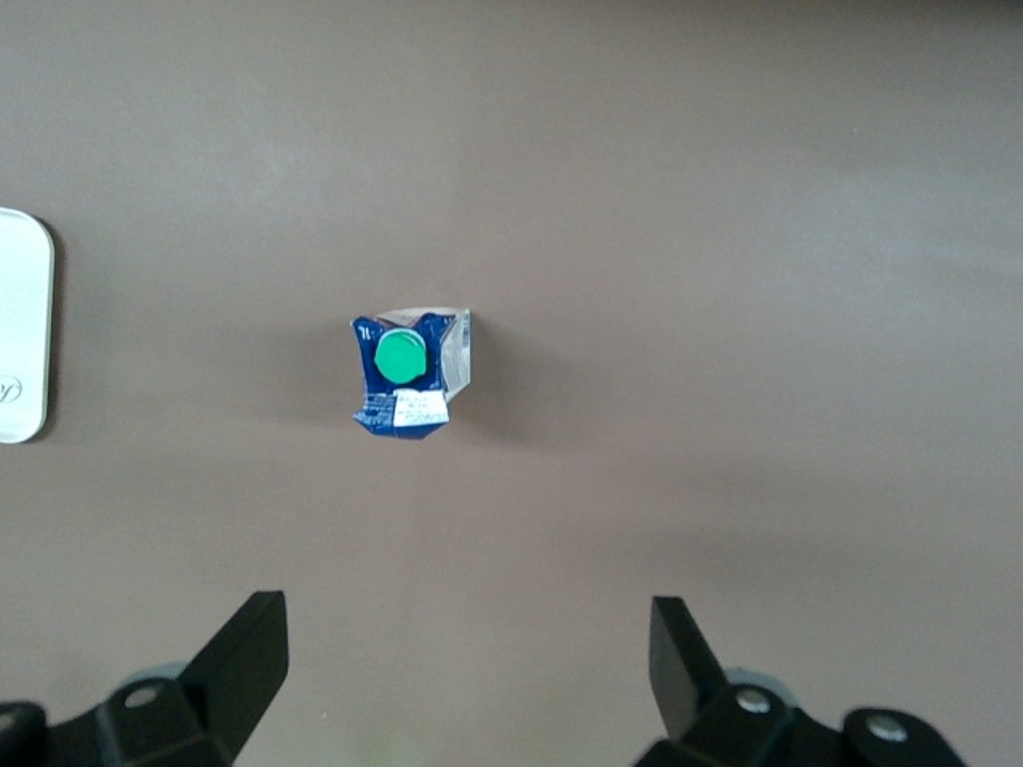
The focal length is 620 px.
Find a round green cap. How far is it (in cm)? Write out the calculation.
Location: (400, 358)
Edges: (400, 328), (400, 384)
Size in the image = 384 − 328 = 56 px
Physical size ≈ 3.5 cm
Depth = focal length × physical size / size in the image = 620 × 3.5 / 56 = 38.8 cm
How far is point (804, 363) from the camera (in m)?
0.592
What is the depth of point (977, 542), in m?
0.620
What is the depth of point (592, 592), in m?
0.628
